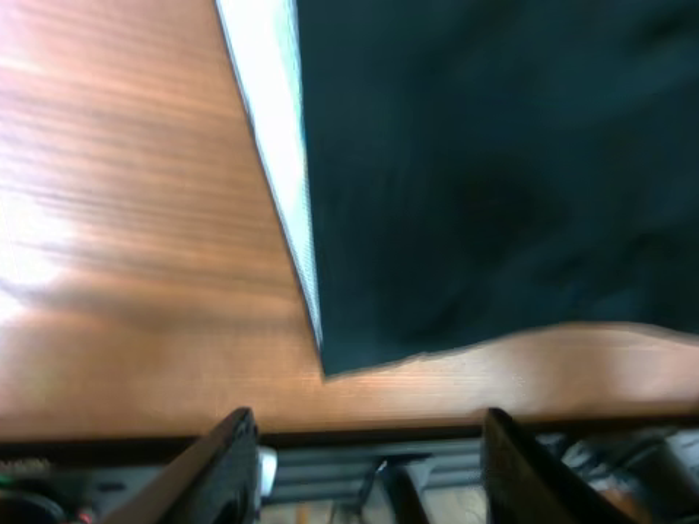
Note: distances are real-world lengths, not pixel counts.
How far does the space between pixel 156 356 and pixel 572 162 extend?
26.9 centimetres

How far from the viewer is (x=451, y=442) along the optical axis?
36.3 centimetres

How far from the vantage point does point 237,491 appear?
83mm

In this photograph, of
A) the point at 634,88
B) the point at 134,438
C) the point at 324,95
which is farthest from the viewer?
the point at 134,438

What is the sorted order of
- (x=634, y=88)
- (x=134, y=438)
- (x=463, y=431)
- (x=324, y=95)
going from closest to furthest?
(x=324, y=95)
(x=634, y=88)
(x=134, y=438)
(x=463, y=431)

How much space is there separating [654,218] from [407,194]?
0.17 meters

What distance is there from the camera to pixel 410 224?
0.27m

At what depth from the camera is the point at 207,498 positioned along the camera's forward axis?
70 millimetres

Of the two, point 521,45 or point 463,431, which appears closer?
point 521,45

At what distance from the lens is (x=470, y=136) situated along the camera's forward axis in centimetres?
25.1

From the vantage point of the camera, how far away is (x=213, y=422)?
313 mm

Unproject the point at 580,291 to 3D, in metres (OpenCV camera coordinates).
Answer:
(0.161, 0.020, 0.321)

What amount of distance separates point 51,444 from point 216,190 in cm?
19.0

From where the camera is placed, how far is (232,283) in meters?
0.27

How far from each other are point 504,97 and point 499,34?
3.1 centimetres

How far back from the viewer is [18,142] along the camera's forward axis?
0.681 feet

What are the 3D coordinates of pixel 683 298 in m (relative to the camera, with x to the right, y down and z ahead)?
(0.213, 0.023, 0.288)

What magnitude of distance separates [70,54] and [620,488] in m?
0.51

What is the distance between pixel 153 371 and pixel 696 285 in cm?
33.5

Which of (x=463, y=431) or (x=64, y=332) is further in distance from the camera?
(x=463, y=431)

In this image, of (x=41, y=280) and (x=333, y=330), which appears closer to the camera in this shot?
(x=41, y=280)

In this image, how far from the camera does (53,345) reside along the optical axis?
25.8 cm

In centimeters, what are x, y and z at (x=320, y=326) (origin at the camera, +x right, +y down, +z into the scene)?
(-1.7, 3.8, 28.4)
